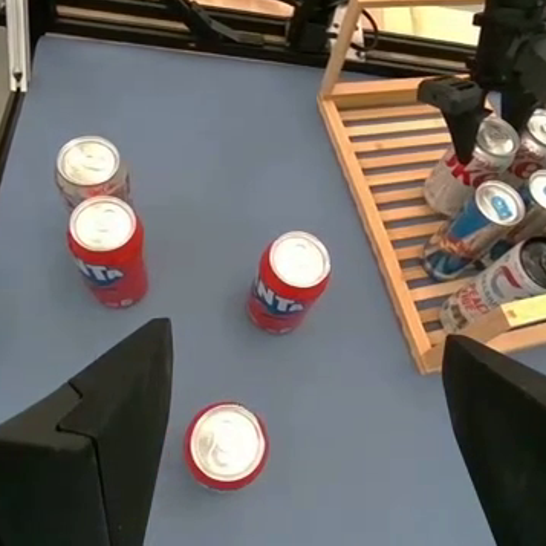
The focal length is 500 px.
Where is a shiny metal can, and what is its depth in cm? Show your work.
Location: (225, 448)
Endpoints: (227, 403), (227, 490)
Size in pixels = 490 − 403 = 87 px
Physical size ≈ 6.1 cm
Distance from the camera = focal length × physical size / size in pixels = 500 × 6.1 / 87 = 35.1 cm
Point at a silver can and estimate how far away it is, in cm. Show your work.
Location: (453, 181)
Endpoints: (429, 202), (511, 128)
Size in pixels = √((511 − 429)² + (202 − 128)²) = 110 px
Physical size ≈ 11.8 cm
Distance from the camera = focal length × physical size / size in pixels = 500 × 11.8 / 110 = 53.6 cm
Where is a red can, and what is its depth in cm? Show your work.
Location: (106, 237)
Endpoints: (74, 255), (142, 248)
Size in pixels = √((142 − 74)² + (255 − 248)²) = 68 px
Physical size ≈ 5.7 cm
Distance from the camera = focal length × physical size / size in pixels = 500 × 5.7 / 68 = 41.9 cm
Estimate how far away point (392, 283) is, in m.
0.568
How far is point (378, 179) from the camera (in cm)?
64.0
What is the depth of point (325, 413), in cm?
50.6
